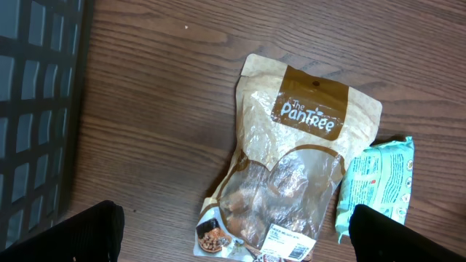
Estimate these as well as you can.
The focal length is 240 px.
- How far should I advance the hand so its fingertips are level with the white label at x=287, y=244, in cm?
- approximately 10.0 centimeters
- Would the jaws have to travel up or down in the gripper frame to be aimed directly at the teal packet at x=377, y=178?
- down
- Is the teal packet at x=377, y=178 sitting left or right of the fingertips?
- right
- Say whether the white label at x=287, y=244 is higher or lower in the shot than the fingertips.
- lower
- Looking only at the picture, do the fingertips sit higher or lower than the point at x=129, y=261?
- higher
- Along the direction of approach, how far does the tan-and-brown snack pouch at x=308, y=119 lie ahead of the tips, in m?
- approximately 0.143 meters
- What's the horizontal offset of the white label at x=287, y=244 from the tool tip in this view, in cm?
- 5.7 centimeters right
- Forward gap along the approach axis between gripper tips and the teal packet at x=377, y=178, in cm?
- approximately 13.5 centimeters
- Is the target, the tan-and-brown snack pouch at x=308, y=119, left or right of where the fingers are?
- right
